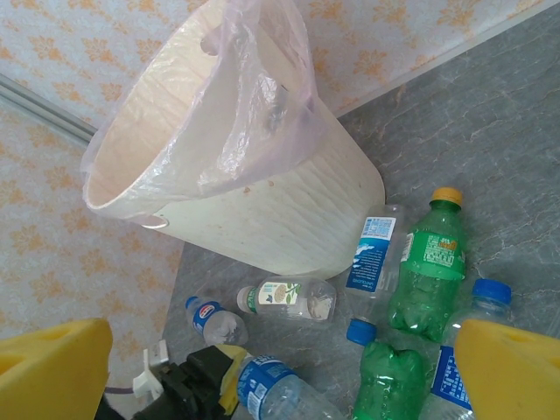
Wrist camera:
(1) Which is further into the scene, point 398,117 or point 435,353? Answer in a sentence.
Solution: Point 398,117 is the farther one.
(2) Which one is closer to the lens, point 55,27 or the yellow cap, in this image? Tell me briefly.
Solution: Should be the yellow cap.
